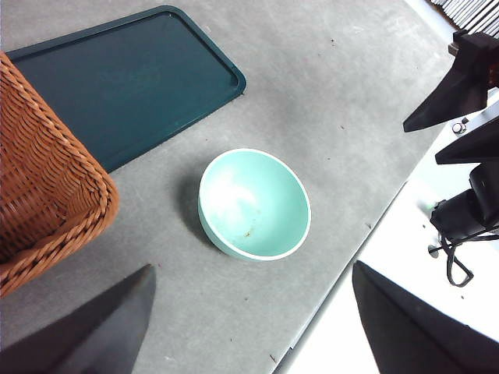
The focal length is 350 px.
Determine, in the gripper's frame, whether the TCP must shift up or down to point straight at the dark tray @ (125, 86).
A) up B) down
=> A
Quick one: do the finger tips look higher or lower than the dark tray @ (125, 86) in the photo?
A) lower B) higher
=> A
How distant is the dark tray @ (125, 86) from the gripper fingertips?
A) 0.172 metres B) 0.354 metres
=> B
